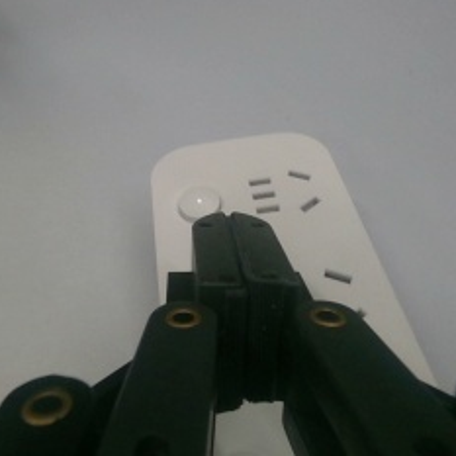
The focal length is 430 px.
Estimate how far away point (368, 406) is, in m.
0.052
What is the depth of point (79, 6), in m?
0.322
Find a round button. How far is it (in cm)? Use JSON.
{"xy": [200, 202], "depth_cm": 15.0}
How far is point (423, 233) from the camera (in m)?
0.171
